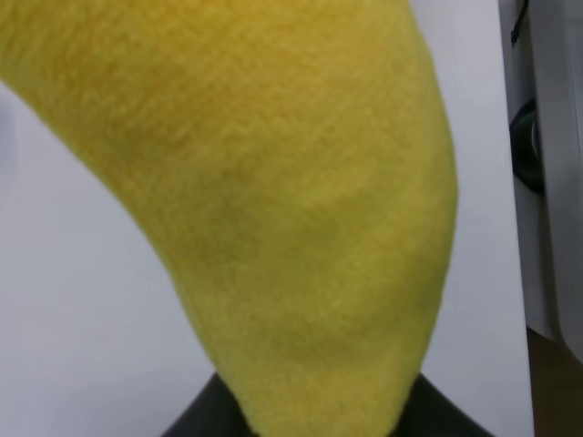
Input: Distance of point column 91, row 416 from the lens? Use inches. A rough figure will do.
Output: 15 inches
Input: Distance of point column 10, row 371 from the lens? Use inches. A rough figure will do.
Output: 15 inches
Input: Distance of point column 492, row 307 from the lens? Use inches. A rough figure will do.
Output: 14 inches
